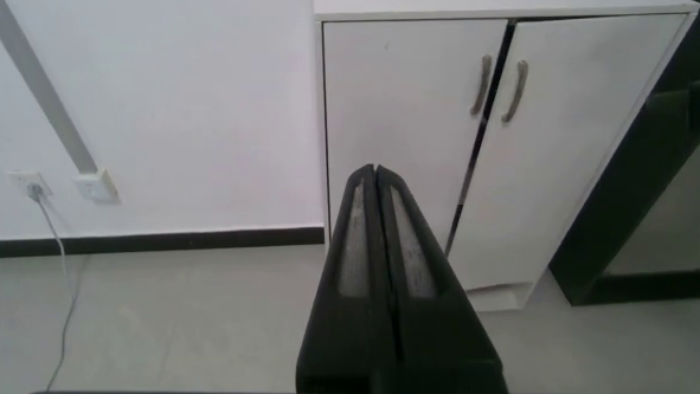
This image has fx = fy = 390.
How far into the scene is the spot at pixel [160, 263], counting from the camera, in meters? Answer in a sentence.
The distance between the lens and the spot at pixel [160, 263] is 1.12 m.
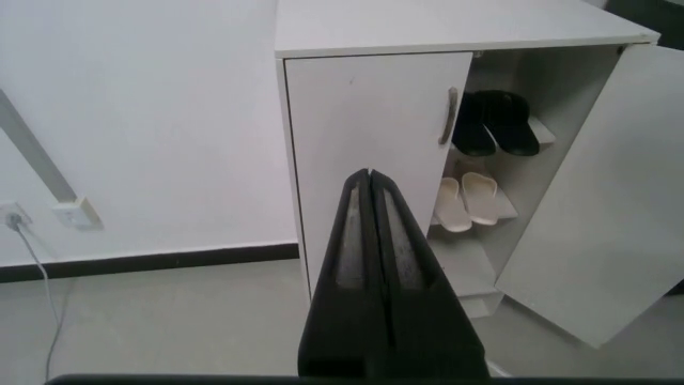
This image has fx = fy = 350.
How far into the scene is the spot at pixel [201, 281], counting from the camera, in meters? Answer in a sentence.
The distance between the lens and the spot at pixel [201, 281] is 1.06 m.
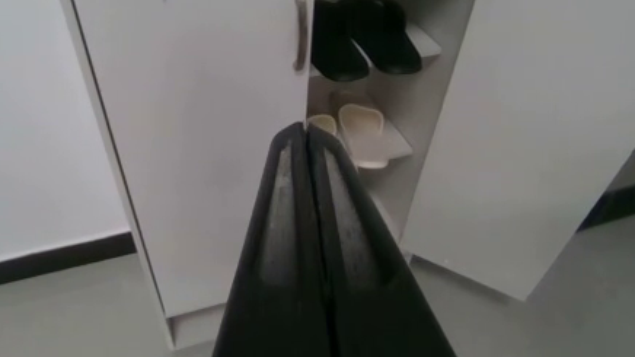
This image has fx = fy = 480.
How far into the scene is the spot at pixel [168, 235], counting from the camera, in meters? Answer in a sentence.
The distance between the lens and the spot at pixel [168, 235] is 0.67 m.
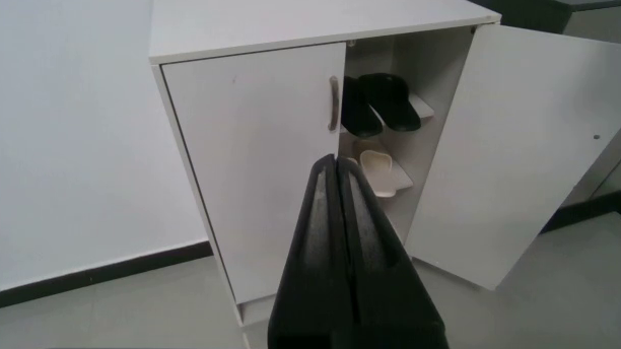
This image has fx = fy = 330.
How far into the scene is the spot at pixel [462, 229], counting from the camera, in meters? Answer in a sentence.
The distance between the lens and the spot at pixel [462, 229] is 0.77 m.
